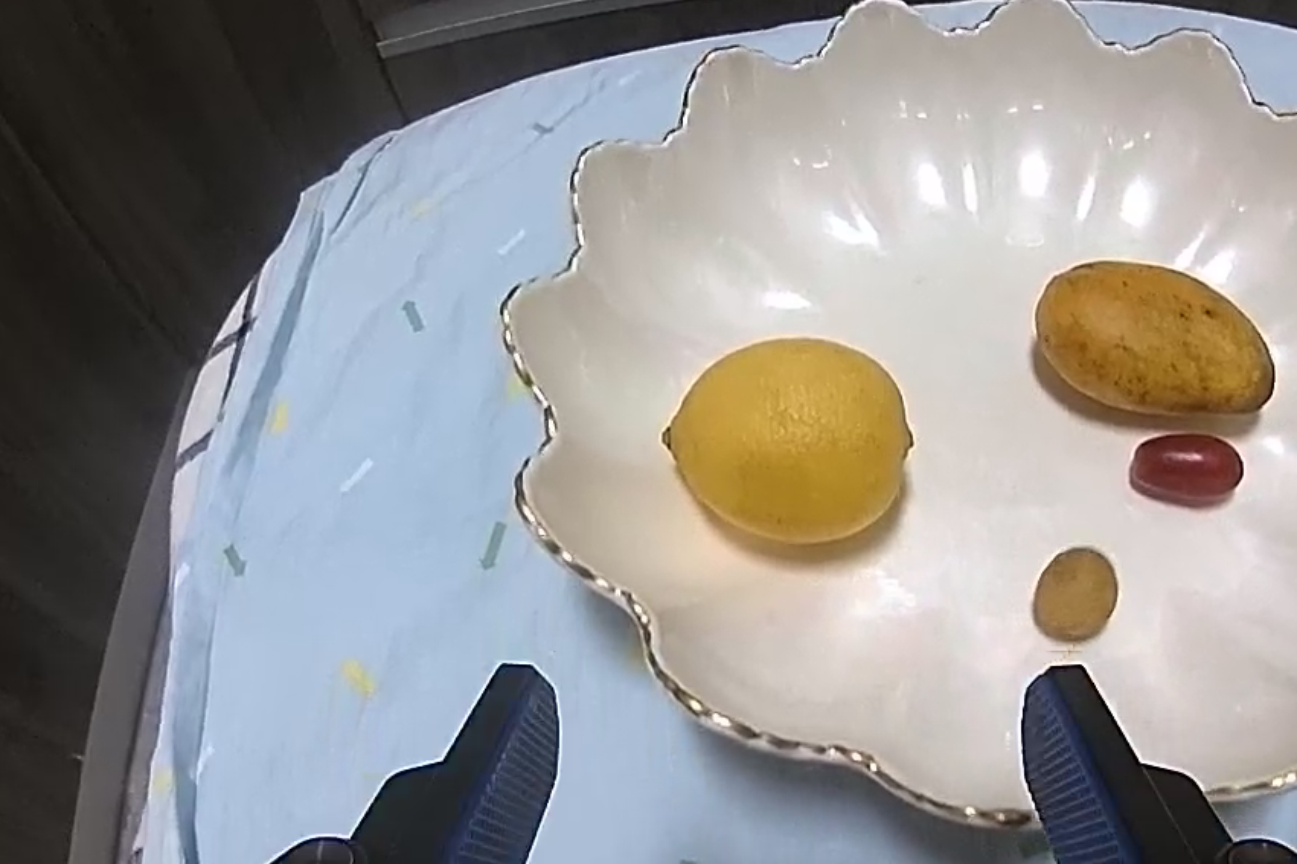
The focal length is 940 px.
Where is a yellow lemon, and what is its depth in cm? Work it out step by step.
Pixel: (787, 435)
Endpoints: (677, 413), (902, 463)
Apparent size = √((902 - 677)² + (463 - 413)²) = 230 px
Actual size ≈ 5.9 cm
Depth = focal length · actual size / apparent size = 940 · 5.9 / 230 = 24.1 cm
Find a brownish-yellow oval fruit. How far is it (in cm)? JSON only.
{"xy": [1125, 332], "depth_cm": 25.6}
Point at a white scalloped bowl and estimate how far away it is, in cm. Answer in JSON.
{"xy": [889, 194], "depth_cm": 32.3}
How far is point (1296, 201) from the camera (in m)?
0.28
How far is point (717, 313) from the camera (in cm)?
30.3
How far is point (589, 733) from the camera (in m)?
0.24
